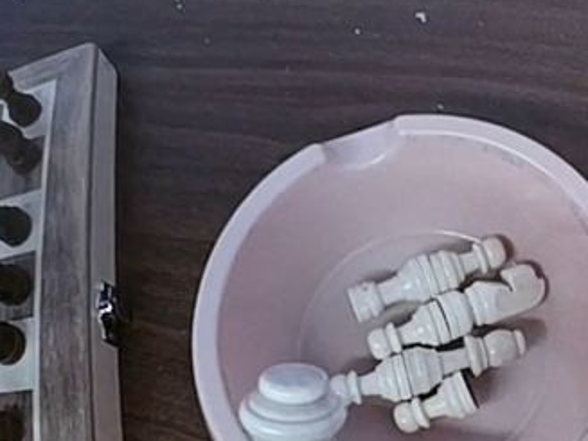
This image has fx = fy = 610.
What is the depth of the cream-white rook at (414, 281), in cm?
21.7
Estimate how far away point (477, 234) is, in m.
0.217
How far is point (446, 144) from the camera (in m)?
0.197
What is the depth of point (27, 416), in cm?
21.4
